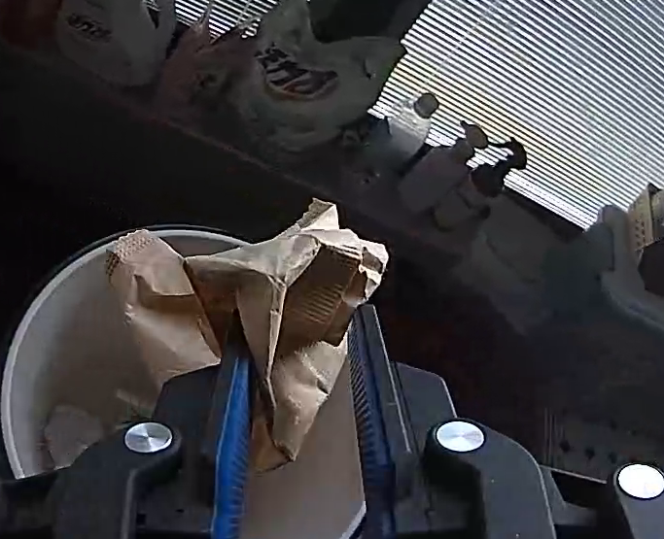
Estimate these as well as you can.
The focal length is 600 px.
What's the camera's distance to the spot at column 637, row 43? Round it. Roughly 0.71 metres.
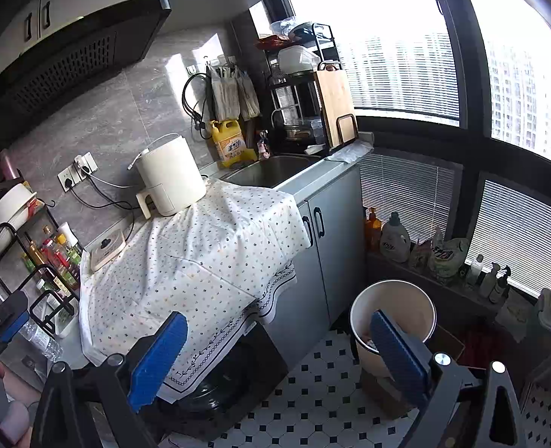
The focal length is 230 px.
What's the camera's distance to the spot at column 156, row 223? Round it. Roughly 0.79 metres.
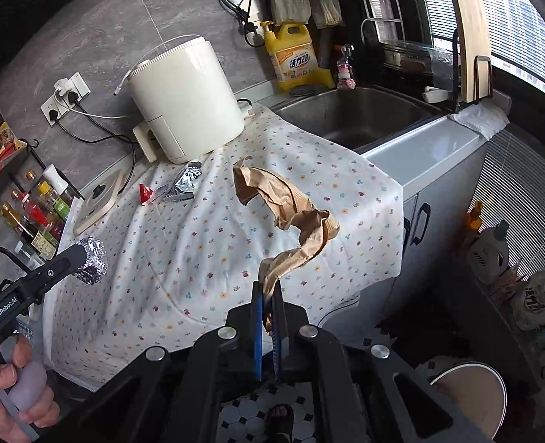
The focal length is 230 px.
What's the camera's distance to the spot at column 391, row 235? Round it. Roughly 0.31 metres.
